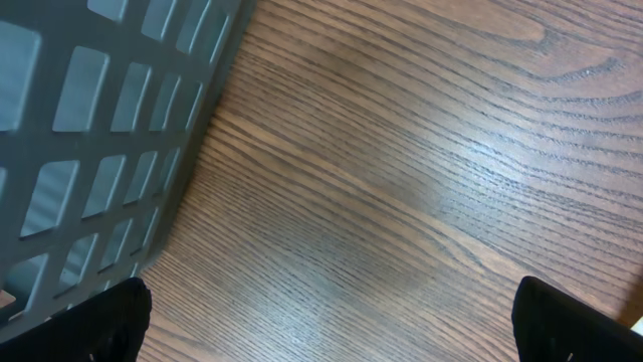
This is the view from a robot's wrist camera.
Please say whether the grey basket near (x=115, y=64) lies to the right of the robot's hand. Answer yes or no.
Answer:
No.
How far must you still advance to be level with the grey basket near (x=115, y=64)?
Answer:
58 mm.
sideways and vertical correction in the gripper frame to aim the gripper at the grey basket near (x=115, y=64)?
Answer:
78 mm to the left and 58 mm up.
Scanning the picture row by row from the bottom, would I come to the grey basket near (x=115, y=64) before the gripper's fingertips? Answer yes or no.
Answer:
No.
